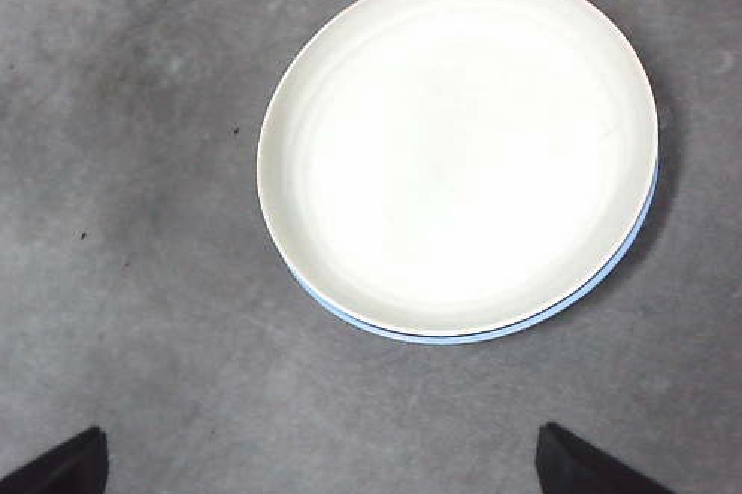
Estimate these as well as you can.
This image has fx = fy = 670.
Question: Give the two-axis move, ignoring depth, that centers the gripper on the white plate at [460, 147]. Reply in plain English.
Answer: It needs 0.078 m right and 0.008 m up.

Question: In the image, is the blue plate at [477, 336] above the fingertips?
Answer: Yes.

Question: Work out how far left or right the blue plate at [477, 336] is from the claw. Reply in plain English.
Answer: 0.074 m right, roughly.

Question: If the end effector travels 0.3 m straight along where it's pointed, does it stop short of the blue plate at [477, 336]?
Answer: no

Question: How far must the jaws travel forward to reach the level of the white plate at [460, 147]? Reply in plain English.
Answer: Around 0.279 m to go.

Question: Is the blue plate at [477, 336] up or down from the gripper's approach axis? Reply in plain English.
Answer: You'd move down.

